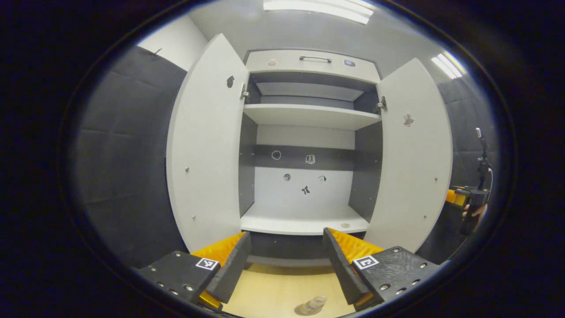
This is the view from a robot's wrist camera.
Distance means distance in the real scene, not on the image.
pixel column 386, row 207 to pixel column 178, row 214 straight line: 20.8 inches
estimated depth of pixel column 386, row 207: 13.3 inches
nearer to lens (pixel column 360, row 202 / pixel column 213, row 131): pixel column 213, row 131
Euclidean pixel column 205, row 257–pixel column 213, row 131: 10.6 inches
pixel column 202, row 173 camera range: 9.7 inches
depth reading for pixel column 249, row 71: 16.1 inches
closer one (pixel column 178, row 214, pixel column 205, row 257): pixel column 205, row 257
